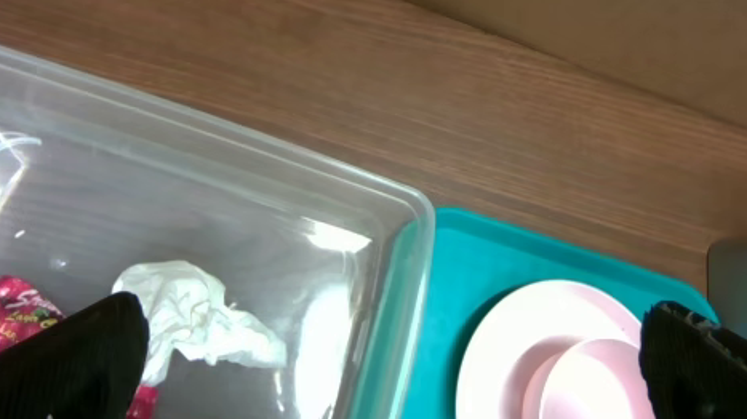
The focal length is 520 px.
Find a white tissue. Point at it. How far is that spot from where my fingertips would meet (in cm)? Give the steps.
Where the fingertips would meet: at (391, 323), depth ≈ 9.5 cm
White tissue: at (197, 327), depth ≈ 30.7 cm
Ahead = object depth - fingertip depth = 30.7 - 9.5 = 21.2 cm
Right of the fingertips ≈ -11.7 cm
Down from the fingertips ≈ 7.8 cm
Distance = sqrt(ahead^2 + right^2 + down^2) = sqrt(21.2^2 + (-11.7)^2 + 7.8^2) = 25.4 cm
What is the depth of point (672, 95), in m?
0.532
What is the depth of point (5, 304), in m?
0.302
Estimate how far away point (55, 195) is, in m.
0.354
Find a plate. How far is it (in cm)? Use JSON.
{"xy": [557, 314], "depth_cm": 41.5}
